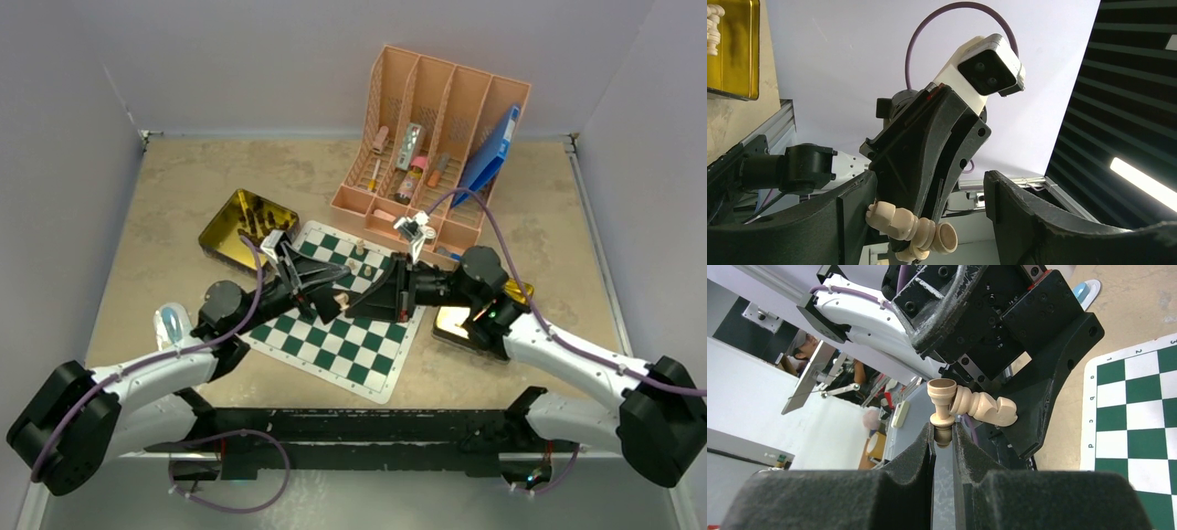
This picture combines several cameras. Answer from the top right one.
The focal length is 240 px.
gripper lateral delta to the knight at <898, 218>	1.7cm to the left
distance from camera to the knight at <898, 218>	12.6cm
